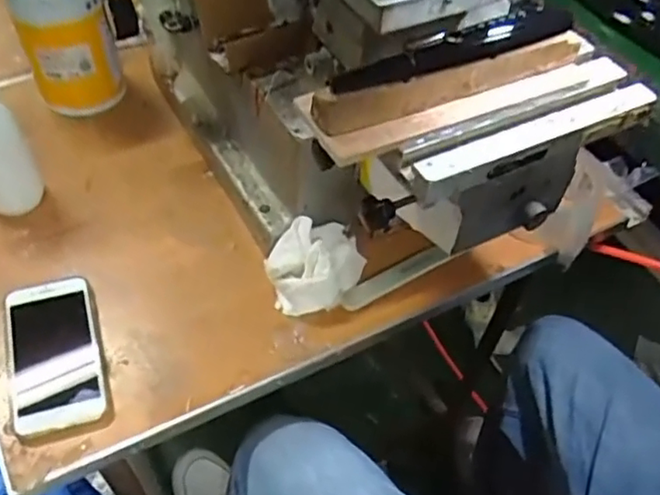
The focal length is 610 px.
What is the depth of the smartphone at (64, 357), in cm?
54.9
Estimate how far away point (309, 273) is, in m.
0.562
